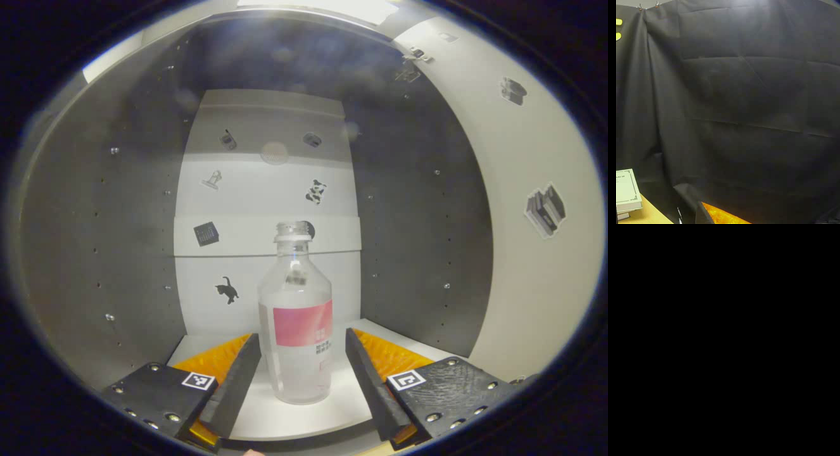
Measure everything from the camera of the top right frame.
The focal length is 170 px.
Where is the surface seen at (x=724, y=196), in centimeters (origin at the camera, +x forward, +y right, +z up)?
(69.3, 1.7, -44.2)

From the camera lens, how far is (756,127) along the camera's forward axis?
0.694 metres

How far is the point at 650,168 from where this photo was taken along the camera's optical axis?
0.738m

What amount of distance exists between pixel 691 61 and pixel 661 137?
0.446m

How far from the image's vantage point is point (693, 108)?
764 mm

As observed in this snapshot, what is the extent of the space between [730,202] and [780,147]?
0.369 m

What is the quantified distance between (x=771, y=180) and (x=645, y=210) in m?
0.534

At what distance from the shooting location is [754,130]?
0.695 metres

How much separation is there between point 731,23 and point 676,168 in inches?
34.54

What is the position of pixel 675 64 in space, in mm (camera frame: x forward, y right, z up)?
(777, -244, 279)

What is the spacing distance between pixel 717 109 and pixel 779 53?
41.8 cm

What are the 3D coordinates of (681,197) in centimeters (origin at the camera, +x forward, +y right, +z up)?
(69.4, -20.0, -47.9)

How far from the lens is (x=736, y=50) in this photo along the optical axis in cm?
72.3

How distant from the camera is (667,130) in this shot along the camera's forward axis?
73.4 centimetres

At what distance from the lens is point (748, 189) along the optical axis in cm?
67.7

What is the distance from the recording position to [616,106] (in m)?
0.669

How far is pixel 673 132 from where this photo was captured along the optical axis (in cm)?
74.1

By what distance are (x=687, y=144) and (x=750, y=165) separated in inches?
12.68
